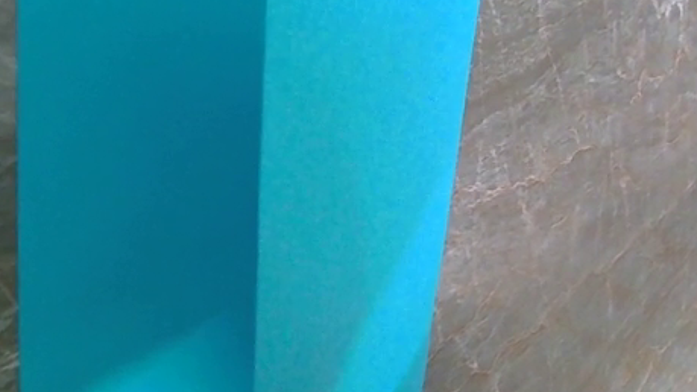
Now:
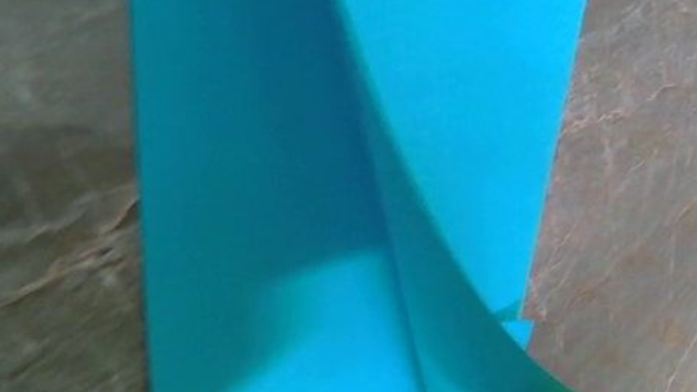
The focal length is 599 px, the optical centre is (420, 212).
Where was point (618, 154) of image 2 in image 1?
[538, 214]
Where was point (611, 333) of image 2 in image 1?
[551, 377]
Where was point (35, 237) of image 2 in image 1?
out of view
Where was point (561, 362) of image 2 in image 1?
out of view
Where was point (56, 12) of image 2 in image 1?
out of view
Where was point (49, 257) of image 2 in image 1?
out of view
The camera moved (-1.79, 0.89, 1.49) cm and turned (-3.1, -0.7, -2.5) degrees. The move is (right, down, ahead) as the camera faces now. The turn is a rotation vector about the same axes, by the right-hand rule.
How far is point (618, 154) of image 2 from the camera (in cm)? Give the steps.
In image 1: (538, 214)
Lens distortion: small
Corrected for the turn = (538, 214) rotated by (3.1, 0.7, 2.5) degrees = (546, 187)
Parallax in x = 546 − 618 = -72 px
Pixels from centre = 546 − 420 = 126 px
Depth = (focal length × move right − pixels from centre × move ahead) ÷ parallax = (599 × (-1.79) − 126 × 1.49) ÷ (-72) = (-1072.21 − 187.74) ÷ (-72) = -1259.95 ÷ (-72) = 17.5 cm
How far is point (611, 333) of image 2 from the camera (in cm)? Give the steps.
In image 1: (551, 377)
Lens distortion: small
Corrected for the turn = (551, 377) rotated by (3.1, 0.7, 2.5) degrees = (550, 349)
Parallax in x = 550 − 611 = -61 px
Pixels from centre = 550 − 420 = 130 px
Depth = (focal length × move right − pixels from centre × move ahead) ÷ parallax = (599 × (-1.79) − 130 × 1.49) ÷ (-61) = (-1072.21 − 193.7) ÷ (-61) = -1265.91 ÷ (-61) = 20.8 cm
